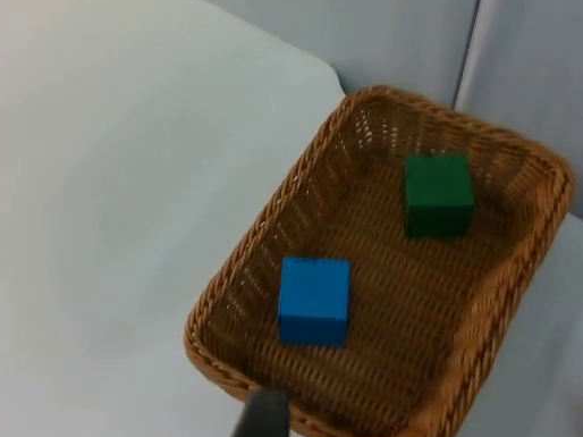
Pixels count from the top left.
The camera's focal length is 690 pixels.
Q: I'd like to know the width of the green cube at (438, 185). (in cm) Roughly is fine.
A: around 5 cm
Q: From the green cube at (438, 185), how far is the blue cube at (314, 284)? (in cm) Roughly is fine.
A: around 13 cm
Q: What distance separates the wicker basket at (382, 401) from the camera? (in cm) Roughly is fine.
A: around 51 cm
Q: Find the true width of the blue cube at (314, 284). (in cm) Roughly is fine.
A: around 5 cm
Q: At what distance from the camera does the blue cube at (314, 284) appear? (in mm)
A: around 503 mm
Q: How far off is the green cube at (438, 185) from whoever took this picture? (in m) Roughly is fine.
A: around 0.54 m
